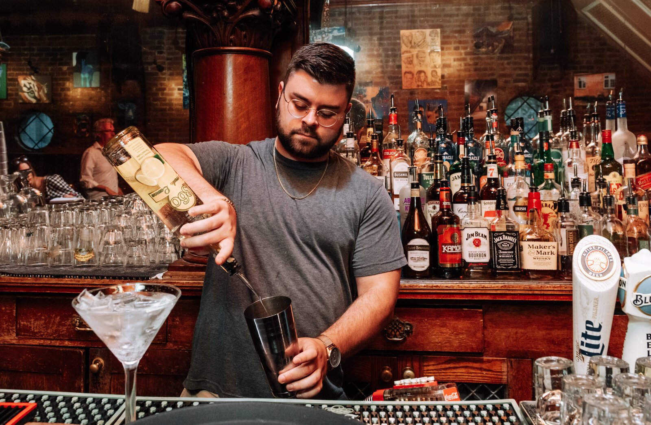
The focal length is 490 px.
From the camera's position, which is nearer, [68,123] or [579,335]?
[579,335]

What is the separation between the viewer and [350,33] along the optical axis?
4812 millimetres

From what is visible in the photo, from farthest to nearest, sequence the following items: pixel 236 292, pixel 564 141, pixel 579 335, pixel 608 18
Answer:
pixel 608 18, pixel 564 141, pixel 236 292, pixel 579 335

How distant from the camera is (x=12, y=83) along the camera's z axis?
5.85 metres

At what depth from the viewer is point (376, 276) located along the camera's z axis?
56.6 inches

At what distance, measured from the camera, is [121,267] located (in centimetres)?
189

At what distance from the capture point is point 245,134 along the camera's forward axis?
6.58 ft

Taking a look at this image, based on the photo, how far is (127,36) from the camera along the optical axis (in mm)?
5578

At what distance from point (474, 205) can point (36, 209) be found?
177 cm

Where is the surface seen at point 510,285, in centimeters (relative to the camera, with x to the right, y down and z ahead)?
(61, 24, 161)

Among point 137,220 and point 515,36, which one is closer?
point 137,220

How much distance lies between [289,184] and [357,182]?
218mm

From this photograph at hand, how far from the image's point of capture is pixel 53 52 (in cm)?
581

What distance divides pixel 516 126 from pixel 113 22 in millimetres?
5063

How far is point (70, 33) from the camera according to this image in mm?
5660

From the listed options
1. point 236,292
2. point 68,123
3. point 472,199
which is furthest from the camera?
point 68,123

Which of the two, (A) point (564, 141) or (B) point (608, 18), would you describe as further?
(B) point (608, 18)

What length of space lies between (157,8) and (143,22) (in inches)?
11.3

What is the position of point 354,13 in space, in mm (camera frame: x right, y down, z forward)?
(289, -1977, 4844)

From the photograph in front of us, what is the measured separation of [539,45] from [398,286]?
4081mm

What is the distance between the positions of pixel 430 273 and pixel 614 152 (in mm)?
1064

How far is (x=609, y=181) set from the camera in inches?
76.6

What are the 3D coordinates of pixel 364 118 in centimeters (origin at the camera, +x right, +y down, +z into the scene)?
(31, -75, 393)
